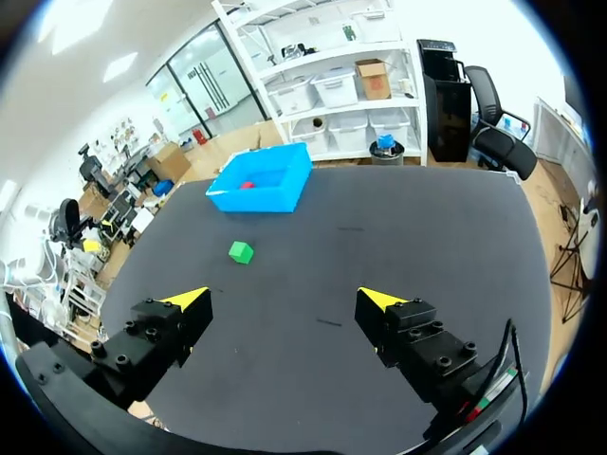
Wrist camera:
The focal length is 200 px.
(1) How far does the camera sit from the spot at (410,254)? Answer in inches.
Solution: ~10.2 in
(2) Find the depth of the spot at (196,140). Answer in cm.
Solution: ~380.6 cm
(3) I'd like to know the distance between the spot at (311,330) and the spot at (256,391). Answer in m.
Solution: ~0.126 m
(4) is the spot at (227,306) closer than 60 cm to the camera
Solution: yes
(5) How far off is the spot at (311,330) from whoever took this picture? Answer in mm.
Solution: ~245 mm
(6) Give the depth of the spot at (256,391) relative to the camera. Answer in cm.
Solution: ~20.2 cm
